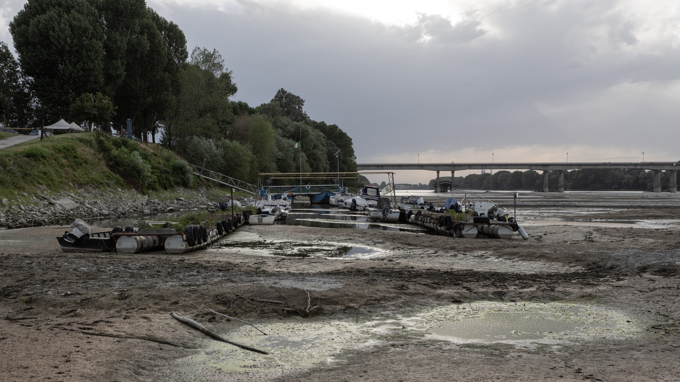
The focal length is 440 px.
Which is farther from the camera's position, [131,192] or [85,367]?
[131,192]

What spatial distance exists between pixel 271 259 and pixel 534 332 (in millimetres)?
9668

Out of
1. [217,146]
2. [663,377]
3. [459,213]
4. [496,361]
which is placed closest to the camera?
[663,377]

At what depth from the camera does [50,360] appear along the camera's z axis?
5632mm

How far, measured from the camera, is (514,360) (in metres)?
5.90

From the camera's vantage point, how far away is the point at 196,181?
179ft

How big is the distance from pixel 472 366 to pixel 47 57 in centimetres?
5592

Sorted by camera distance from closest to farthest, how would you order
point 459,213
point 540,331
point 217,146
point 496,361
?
point 496,361, point 540,331, point 459,213, point 217,146

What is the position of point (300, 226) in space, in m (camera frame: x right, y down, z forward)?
(-2.58, 2.32, 28.52)

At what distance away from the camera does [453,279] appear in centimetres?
1157

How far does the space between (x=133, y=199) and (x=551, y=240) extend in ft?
116

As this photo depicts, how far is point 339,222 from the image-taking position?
33.2 meters

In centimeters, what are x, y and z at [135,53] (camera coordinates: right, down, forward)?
(-2598, -1750, 5623)

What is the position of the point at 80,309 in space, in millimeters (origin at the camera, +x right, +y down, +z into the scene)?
(-4602, 2112, 7909)

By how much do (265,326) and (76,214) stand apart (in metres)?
29.1

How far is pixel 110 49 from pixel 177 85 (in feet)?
38.5

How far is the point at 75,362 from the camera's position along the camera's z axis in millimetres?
5632

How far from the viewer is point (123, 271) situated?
38.3 feet

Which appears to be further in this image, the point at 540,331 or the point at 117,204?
the point at 117,204

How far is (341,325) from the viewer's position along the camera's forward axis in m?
7.81

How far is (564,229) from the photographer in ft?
81.6

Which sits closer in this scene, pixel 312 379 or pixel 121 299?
pixel 312 379

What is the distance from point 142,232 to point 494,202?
184 ft
